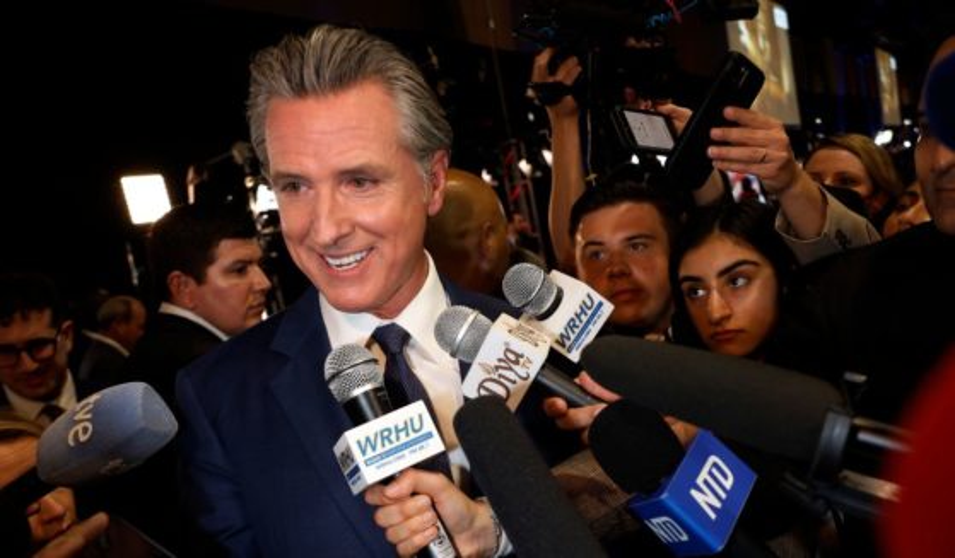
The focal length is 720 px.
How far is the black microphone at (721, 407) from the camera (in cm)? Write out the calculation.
Edge pixels: (582, 358), (890, 450)
Actual size parallel to the image plane ≈ 20.6 cm
Size in pixels = √((890 − 582)² + (450 − 358)²) = 321 px
Distance from the camera = focal length × actual size / size in pixels = 720 × 20.6 / 321 = 46.2 cm
